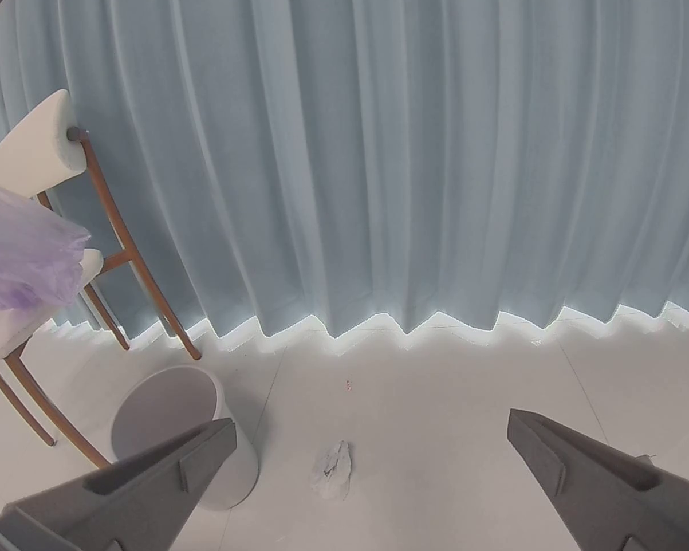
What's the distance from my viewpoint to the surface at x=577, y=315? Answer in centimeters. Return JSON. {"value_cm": 88.6}
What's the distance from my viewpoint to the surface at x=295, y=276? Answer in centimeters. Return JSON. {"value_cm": 92.5}
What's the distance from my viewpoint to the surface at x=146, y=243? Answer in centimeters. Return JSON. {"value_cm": 86.5}
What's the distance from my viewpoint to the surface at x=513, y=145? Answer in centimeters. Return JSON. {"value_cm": 54.2}
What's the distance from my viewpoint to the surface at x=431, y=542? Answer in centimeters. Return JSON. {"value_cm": 41.8}
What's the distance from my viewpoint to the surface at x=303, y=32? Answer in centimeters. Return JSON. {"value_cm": 48.2}
